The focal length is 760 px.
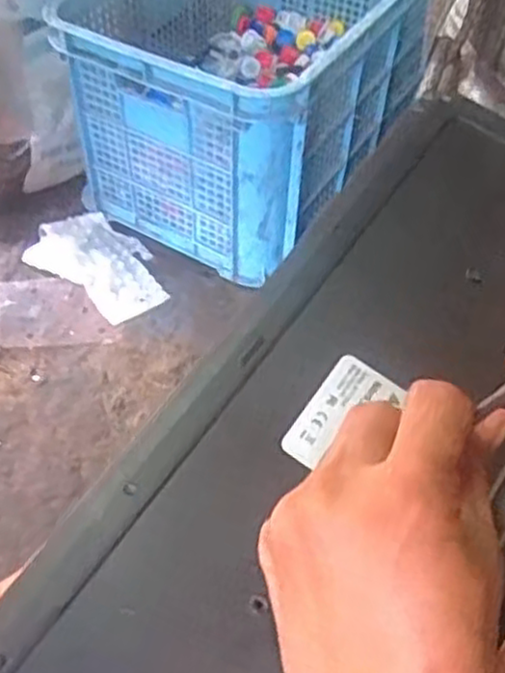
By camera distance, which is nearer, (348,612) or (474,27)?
(348,612)

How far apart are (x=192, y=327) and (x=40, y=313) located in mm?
202

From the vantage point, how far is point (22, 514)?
2.643 feet

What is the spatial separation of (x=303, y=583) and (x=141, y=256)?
0.849 meters

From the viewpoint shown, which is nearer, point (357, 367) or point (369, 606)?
point (369, 606)

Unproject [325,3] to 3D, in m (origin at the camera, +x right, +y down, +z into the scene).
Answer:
(0.111, -0.524, 1.215)

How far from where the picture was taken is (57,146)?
1.053m

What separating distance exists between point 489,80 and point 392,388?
0.509 metres

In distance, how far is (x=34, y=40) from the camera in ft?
3.098

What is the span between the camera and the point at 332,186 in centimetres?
104.1

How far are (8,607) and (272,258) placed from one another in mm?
761

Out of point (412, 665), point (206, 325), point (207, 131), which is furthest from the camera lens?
point (206, 325)

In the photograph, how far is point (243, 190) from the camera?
91.3cm

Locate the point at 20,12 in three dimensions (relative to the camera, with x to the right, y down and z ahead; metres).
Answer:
(-0.285, -0.397, 0.916)

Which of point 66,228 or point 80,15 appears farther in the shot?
point 66,228

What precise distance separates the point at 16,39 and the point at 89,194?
0.227m

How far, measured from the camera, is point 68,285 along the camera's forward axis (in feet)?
3.322

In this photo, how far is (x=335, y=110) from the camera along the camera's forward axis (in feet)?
3.073

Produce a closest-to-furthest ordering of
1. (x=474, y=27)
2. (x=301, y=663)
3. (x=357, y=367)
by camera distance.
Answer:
(x=301, y=663) → (x=357, y=367) → (x=474, y=27)

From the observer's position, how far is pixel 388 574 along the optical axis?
0.228m

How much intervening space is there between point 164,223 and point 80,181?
15.4cm

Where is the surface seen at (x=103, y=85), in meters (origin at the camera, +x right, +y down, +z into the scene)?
(-0.180, -0.301, 0.903)

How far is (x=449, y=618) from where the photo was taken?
0.227 m
